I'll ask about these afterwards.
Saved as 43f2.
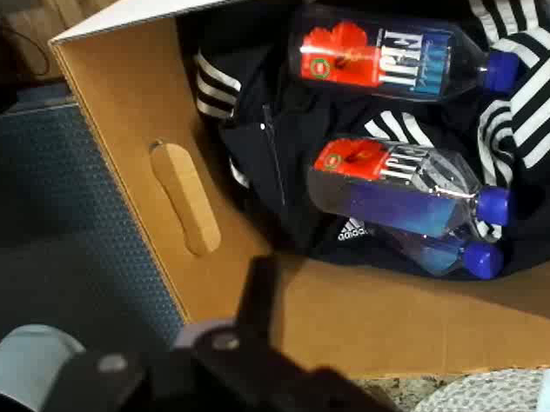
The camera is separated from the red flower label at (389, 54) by 0.48 metres.
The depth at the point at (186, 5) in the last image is 0.40 metres.
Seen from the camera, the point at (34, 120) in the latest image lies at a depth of 1.84 metres.
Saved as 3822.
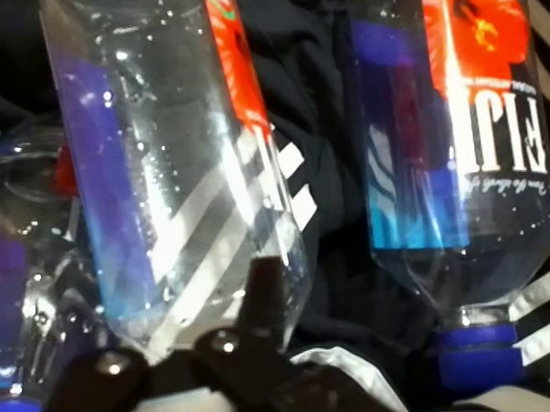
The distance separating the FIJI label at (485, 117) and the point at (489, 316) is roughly 0.07 metres.
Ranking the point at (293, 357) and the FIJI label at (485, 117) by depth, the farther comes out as the point at (293, 357).
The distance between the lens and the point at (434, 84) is 0.22 metres.
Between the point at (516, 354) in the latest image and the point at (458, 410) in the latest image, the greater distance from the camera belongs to the point at (516, 354) in the latest image.
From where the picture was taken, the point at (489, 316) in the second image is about 0.23 metres away.
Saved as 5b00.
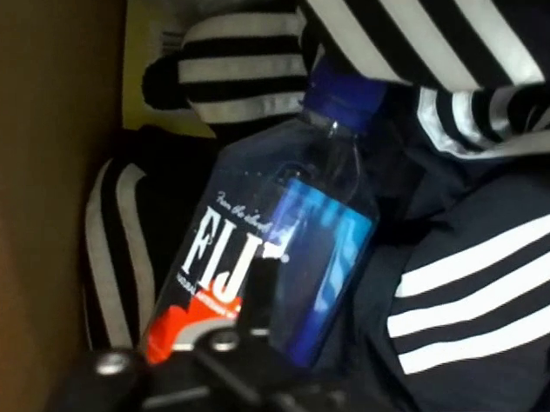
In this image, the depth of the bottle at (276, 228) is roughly 0.24 metres.
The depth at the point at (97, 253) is 0.31 metres.
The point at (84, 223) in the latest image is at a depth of 0.32 metres.
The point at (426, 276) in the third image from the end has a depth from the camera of 0.61 metres.
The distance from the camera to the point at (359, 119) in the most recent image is 0.26 metres.
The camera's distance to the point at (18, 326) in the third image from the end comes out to 2.35 metres.
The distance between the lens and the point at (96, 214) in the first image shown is 1.98 metres.
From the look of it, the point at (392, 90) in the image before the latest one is 0.24 metres from the camera.
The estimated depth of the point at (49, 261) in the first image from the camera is 2.14 metres.
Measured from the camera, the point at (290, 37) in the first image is 0.51 metres away.
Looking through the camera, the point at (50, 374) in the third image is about 0.30 metres away.
